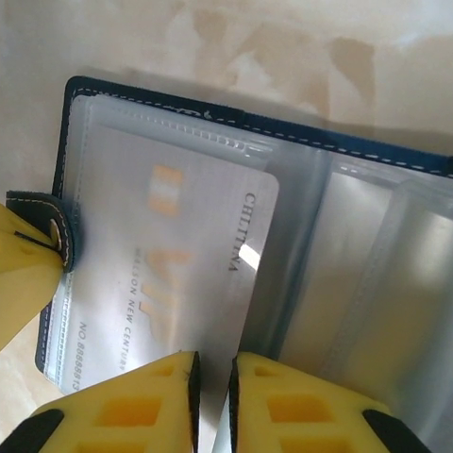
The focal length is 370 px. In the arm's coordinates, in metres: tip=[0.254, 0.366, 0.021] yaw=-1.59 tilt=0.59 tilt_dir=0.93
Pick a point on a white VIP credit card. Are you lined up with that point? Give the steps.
White VIP credit card: at (173, 221)
Where the gripper would land: (215, 370)
Error right in the picture: about -0.008 m
Error up in the picture: about 0.038 m
Picture right, in the arm's axes = (cos(yaw), sin(yaw)) = (cos(-1.59), sin(-1.59)) = (-0.019, -1.000)
Picture up, in the arm's axes = (-sin(yaw), cos(yaw)) = (1.000, -0.019)
Move = error right * picture right + error up * picture up = -0.008 * (-0.019, -1.000) + 0.038 * (1.000, -0.019) = (0.038, 0.007) m
Goal = tip + move = (0.254, 0.366) + (0.038, 0.007) = (0.292, 0.373) m
Length of the move = sqrt(0.038^2 + 0.007^2) = 0.039 m
Lined up (within 0.02 m)? 0.039 >= 0.02, so no
